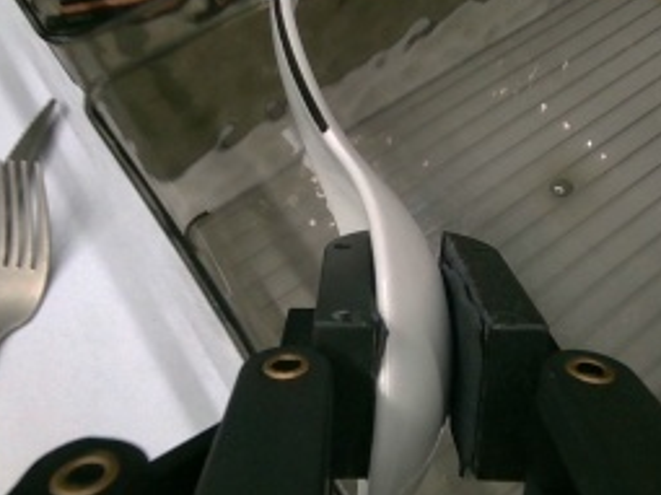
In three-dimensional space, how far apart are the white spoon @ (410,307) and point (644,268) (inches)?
5.7 inches
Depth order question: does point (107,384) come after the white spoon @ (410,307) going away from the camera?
yes
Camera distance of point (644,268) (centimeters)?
19.0 centimeters
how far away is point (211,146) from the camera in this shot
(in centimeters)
23.0 centimeters
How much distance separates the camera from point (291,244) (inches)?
8.3 inches
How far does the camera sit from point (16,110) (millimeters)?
259 millimeters
